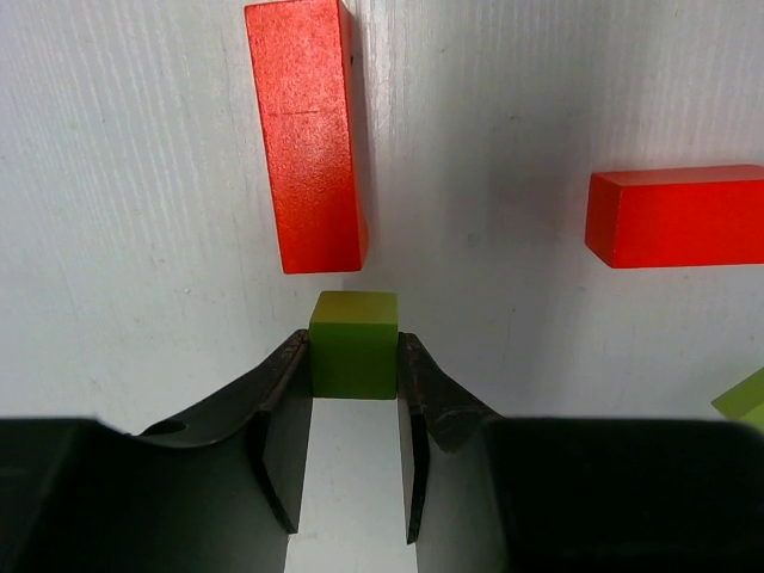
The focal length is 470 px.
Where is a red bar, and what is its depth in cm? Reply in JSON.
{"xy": [299, 38], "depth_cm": 12.2}
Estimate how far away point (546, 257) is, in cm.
16.3
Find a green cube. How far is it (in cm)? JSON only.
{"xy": [353, 325], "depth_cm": 13.2}
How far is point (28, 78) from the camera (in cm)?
15.5
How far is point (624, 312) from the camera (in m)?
0.168
